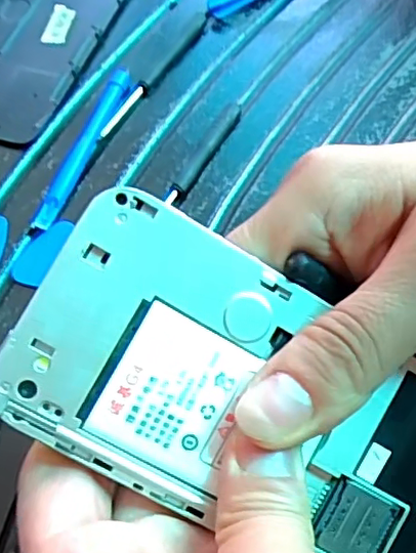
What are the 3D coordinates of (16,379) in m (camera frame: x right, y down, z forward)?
(-0.043, 0.023, 0.143)

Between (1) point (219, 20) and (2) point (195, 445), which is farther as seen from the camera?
(1) point (219, 20)

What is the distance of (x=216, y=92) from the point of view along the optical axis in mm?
286

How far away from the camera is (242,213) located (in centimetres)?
25.3

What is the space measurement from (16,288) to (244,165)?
0.103m

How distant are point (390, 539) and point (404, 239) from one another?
7.5 centimetres

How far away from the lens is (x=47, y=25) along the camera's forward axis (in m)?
0.316

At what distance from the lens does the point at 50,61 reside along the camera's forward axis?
30.3 cm

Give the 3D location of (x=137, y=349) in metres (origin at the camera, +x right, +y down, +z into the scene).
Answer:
(-0.016, 0.017, 0.146)

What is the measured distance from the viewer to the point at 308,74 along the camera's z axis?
0.943 ft

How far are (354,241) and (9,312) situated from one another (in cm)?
14.2

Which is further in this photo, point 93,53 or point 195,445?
point 93,53

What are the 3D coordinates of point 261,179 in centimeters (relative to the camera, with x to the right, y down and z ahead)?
(2.2, -3.9, 25.9)

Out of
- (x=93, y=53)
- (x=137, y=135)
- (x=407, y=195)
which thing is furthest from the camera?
(x=93, y=53)

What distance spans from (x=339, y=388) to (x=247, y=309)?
1.15 inches

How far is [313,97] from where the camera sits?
10.98 inches

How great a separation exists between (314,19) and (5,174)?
0.518 ft

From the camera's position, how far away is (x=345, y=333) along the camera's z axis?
0.451 feet

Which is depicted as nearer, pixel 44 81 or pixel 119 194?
pixel 119 194

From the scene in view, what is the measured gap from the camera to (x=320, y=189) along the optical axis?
15.1 centimetres

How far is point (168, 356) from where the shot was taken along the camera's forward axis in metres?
0.147

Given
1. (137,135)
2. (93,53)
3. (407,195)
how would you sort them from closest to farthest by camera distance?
(407,195), (137,135), (93,53)

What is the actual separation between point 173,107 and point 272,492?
0.633 feet
